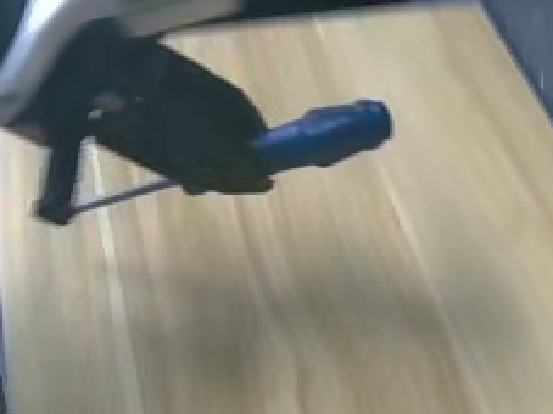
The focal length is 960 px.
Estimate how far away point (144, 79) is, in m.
0.317
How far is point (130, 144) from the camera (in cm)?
33.2
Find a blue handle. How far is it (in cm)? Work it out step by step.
Pixel: (327, 135)
Edge pixels: (260, 157), (387, 115)
Size in the image = √((387 − 260)² + (157 − 115)²) = 134 px
Physical size ≈ 4.9 cm
Distance = focal length × physical size / size in the image = 960 × 4.9 / 134 = 35.1 cm
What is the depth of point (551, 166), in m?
0.482
